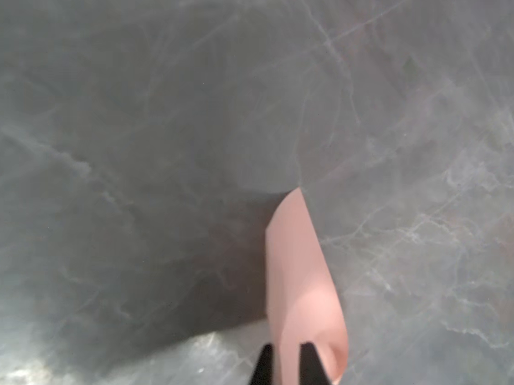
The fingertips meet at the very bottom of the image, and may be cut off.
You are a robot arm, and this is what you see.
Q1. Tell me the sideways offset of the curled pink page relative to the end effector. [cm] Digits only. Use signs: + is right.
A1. +0.3

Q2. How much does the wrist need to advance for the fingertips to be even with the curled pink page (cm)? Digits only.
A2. 2.0

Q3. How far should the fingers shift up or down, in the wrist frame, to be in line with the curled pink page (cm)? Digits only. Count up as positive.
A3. +1.8

